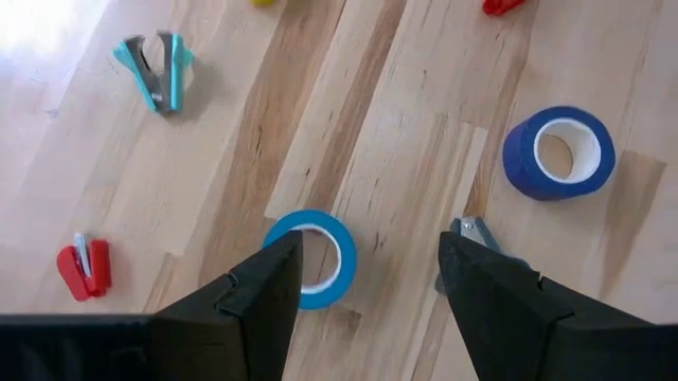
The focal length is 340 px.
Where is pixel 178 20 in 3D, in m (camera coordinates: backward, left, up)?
(-0.266, 0.128, 0.136)

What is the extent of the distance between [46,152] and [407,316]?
289mm

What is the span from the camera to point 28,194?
24.9 cm

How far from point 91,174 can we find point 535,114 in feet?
1.043

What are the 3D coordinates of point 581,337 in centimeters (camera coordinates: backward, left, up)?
(-5.2, -3.7, -2.2)

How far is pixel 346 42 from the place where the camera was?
10.33 inches

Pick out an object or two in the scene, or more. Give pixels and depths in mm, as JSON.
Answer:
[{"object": "teal staple remover", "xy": [163, 91], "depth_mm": 246}, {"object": "dark blue tape roll", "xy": [559, 151], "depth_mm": 246}, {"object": "light-blue tape roll", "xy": [310, 257], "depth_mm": 240}]

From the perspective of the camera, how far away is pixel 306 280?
0.781 ft

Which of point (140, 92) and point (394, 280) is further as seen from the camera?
point (140, 92)

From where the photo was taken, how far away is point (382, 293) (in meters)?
0.237

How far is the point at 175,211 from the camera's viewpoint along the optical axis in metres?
0.246

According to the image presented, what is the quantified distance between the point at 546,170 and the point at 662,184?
10.0 centimetres

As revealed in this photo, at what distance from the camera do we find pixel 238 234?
243 mm

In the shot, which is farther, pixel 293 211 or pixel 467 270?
pixel 293 211

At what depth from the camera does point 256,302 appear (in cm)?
6.5

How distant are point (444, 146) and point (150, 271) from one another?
8.97 inches

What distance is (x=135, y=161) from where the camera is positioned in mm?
251
